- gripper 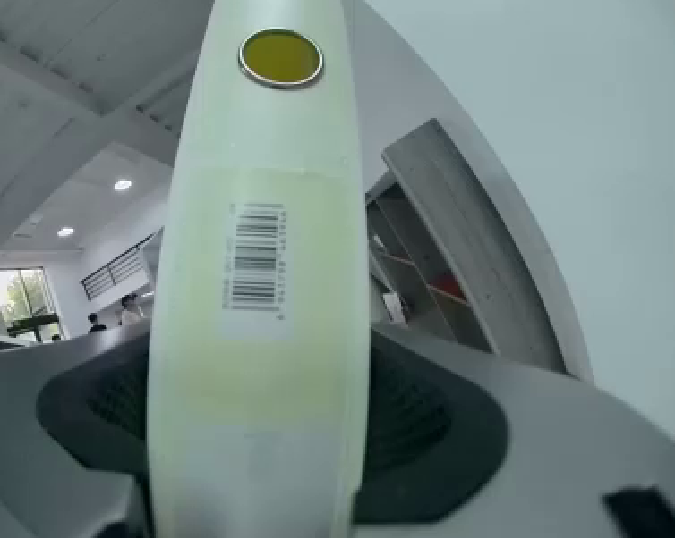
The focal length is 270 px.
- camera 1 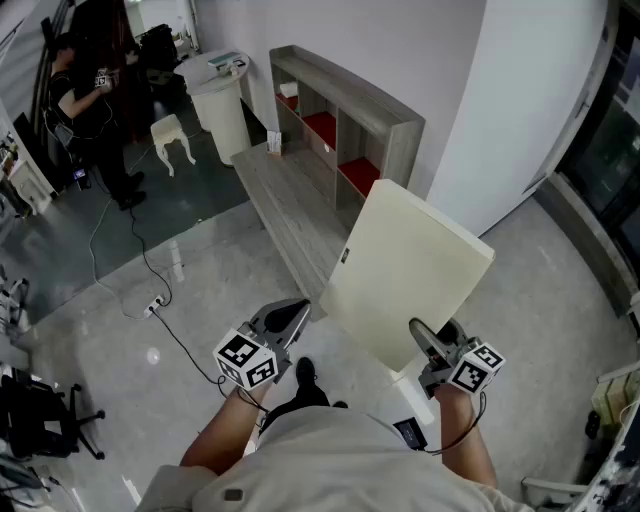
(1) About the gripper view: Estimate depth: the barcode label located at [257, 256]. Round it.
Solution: Estimated at 8 cm.
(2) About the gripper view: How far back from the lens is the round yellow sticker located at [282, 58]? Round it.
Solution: Roughly 8 cm from the viewpoint.
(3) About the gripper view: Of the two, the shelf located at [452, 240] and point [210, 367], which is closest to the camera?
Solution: Point [210, 367], by the look of it.
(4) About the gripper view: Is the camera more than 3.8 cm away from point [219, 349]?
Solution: yep
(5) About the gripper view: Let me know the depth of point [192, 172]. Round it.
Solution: Looks like 7 cm.
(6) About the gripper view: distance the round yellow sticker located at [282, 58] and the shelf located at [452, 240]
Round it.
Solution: Best guess: 49 cm.
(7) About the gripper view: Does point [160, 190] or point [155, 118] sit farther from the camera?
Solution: Point [160, 190] lies farther out.
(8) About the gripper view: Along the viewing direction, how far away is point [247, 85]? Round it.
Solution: 8 cm, roughly.
